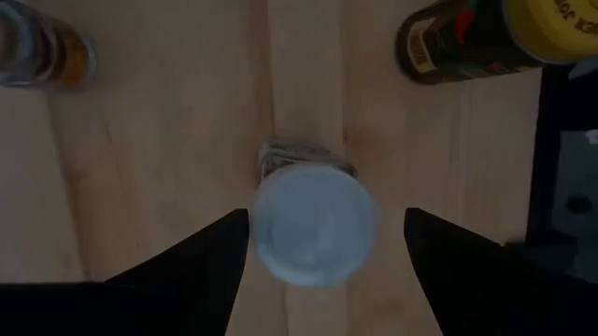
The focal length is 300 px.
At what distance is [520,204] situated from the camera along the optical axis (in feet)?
0.800

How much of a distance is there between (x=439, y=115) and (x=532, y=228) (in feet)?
0.423

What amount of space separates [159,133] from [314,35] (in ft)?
0.394

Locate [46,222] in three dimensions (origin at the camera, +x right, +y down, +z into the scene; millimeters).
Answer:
(-170, 35, 199)

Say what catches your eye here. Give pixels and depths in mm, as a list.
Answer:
- white-capped spice jar (313,225): 109 mm

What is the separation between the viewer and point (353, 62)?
0.204 metres

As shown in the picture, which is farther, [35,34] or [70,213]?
[70,213]

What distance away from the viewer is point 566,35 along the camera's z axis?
104 mm

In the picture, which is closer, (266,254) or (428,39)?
(266,254)

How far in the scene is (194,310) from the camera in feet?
0.214

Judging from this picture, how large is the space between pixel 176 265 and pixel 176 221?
0.521 feet

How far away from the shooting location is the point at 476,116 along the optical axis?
224 mm

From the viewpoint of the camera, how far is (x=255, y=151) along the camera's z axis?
208mm

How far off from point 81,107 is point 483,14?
0.225 metres

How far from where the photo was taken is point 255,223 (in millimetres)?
108

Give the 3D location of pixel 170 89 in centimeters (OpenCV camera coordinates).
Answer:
(-8.4, -5.2, 19.3)

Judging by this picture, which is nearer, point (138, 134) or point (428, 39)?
point (428, 39)

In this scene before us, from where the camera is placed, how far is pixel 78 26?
0.591ft
